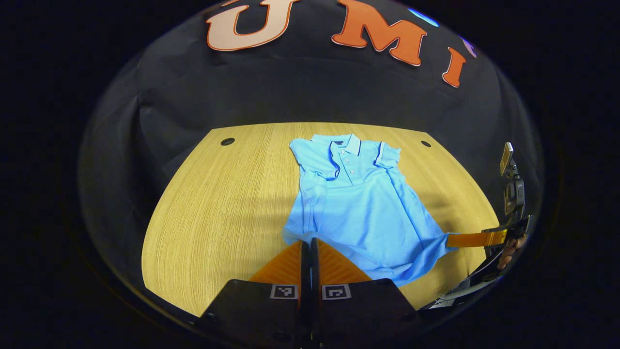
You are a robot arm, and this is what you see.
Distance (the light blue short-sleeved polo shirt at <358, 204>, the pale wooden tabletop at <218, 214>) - 30cm
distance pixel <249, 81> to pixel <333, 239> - 58cm
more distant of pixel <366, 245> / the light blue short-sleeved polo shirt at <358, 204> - the light blue short-sleeved polo shirt at <358, 204>
